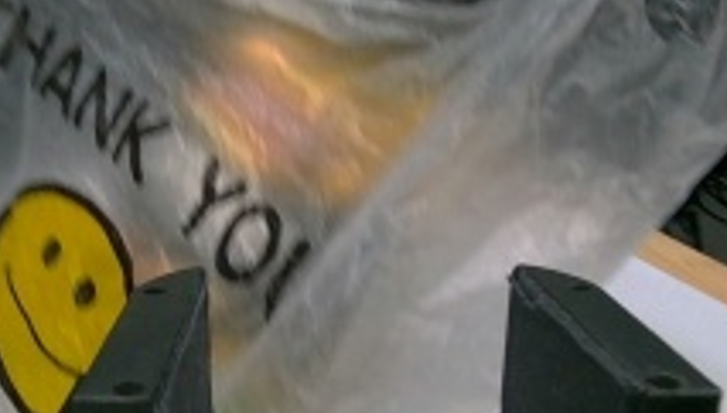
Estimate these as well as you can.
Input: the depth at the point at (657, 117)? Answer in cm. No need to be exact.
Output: about 18 cm
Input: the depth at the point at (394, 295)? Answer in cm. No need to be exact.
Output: about 18 cm
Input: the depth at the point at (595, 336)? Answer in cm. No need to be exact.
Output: about 8 cm
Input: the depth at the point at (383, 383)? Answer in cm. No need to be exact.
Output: about 19 cm
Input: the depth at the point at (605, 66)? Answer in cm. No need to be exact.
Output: about 18 cm
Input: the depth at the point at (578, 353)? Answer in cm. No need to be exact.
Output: about 8 cm
